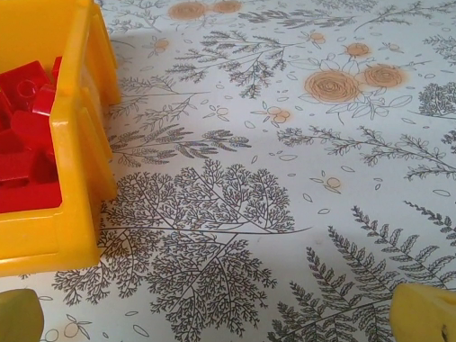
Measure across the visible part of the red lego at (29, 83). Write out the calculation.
True span: about 3.0 cm
Edges: (7, 96), (46, 74)
Apparent span = sqrt((46 - 7)^2 + (96 - 74)^2) = 45 px
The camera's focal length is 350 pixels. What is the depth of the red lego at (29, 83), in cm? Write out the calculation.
Distance from the camera = focal length * true span / apparent span = 350 * 3.0 / 45 = 23.3 cm
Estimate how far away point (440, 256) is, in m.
0.172
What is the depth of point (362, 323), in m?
0.155
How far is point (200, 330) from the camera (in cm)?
15.9
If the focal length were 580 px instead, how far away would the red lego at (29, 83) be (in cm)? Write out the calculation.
Distance from the camera = focal length * true span / apparent span = 580 * 3.0 / 45 = 38.7 cm
